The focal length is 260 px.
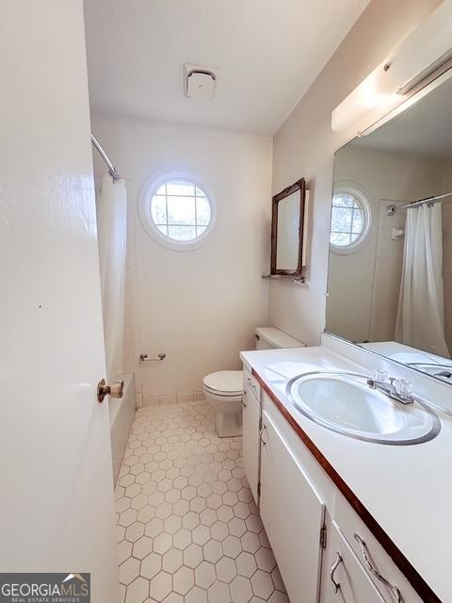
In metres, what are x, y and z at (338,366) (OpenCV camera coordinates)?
(0.58, 0.33, 1.32)

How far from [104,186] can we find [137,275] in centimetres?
73

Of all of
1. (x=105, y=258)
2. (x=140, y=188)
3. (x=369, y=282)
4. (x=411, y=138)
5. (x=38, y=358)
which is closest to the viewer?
(x=38, y=358)

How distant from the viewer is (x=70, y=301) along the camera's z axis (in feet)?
1.90

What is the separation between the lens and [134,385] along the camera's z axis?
2.35 m

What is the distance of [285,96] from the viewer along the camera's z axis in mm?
1797

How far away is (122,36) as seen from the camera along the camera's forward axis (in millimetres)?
1352

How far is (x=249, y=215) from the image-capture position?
238cm

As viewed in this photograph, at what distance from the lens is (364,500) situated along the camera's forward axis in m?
0.55

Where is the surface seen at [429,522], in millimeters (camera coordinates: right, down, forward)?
(401, 435, 507)

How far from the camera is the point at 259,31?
1.32m

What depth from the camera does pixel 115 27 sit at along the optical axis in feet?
4.29

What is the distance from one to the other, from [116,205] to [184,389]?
5.59ft

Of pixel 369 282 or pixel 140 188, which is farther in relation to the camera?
pixel 140 188

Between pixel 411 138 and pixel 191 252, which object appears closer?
pixel 411 138

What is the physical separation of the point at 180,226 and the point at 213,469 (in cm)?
191

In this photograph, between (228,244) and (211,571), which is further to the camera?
(228,244)

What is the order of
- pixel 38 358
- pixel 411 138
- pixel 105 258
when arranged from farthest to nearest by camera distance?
pixel 105 258, pixel 411 138, pixel 38 358

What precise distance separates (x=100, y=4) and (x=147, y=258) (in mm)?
1458

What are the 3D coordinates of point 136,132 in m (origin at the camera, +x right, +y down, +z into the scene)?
(-0.73, -1.38, 2.10)

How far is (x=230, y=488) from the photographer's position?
154 centimetres

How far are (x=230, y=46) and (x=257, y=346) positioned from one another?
2.07 m

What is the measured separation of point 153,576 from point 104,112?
9.36ft
